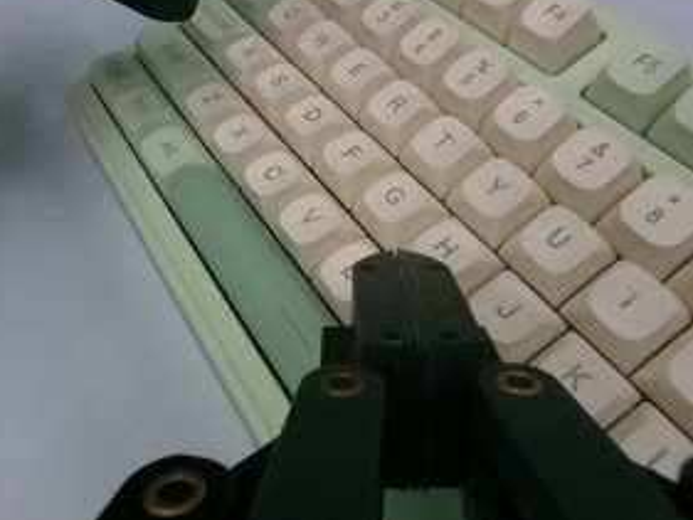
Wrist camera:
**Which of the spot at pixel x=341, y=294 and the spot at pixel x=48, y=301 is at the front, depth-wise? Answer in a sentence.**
Weighing the spot at pixel x=341, y=294 against the spot at pixel x=48, y=301 for camera distance, the nearer is the spot at pixel x=341, y=294.

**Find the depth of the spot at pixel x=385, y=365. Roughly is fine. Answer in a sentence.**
The spot at pixel x=385, y=365 is at a depth of 7 cm.

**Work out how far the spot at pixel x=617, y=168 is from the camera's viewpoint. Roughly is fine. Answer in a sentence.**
The camera sees the spot at pixel x=617, y=168 at a depth of 12 cm.

